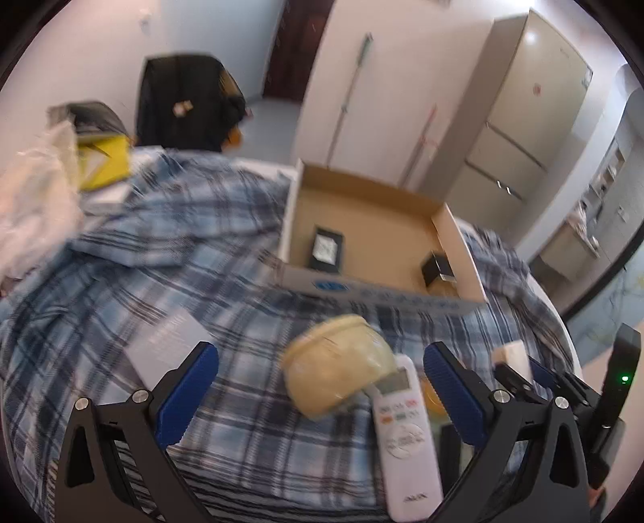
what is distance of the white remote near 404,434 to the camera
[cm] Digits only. 14.7
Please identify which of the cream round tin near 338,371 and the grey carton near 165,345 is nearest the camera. cream round tin
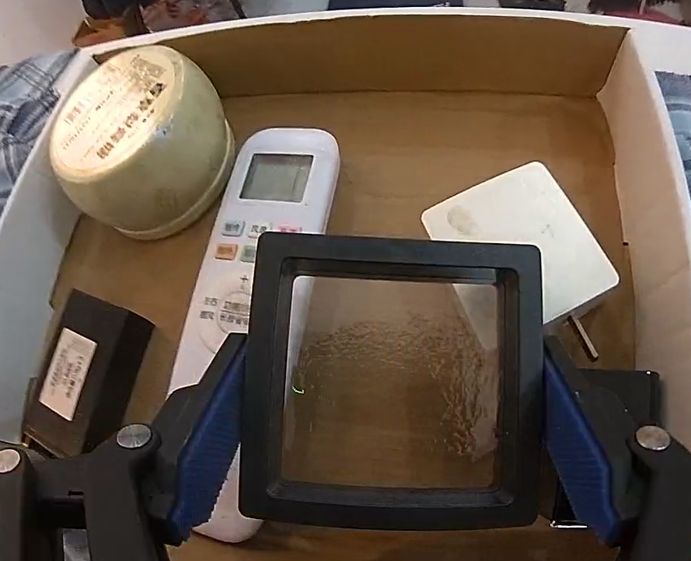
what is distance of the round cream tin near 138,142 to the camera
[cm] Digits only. 14.4
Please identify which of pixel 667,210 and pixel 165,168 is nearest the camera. pixel 667,210
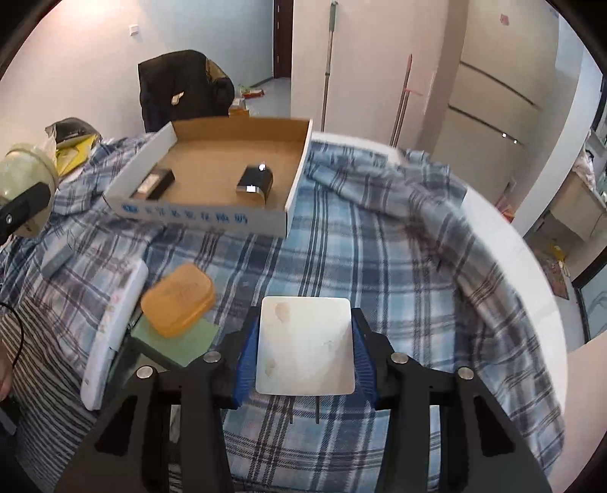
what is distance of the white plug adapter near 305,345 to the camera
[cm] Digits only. 10.2
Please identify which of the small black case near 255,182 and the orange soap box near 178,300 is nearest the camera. orange soap box
